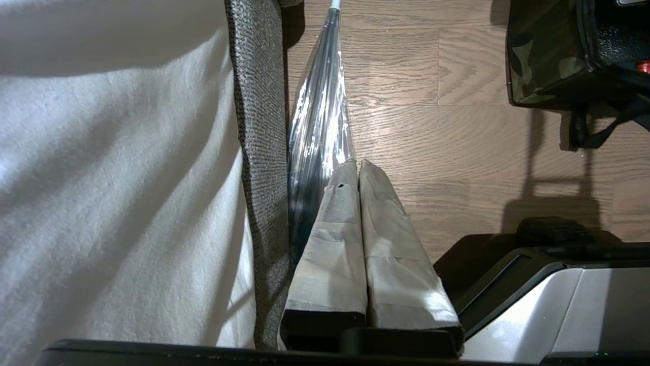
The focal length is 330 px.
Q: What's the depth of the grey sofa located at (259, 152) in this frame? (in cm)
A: 32.4 cm.
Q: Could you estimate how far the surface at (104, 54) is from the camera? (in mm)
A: 135 mm.
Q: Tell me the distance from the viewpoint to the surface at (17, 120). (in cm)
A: 10.3 cm.
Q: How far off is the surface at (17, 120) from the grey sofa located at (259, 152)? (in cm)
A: 22.4 cm.
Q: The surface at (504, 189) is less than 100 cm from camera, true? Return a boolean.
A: True
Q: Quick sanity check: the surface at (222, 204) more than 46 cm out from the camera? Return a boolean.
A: False
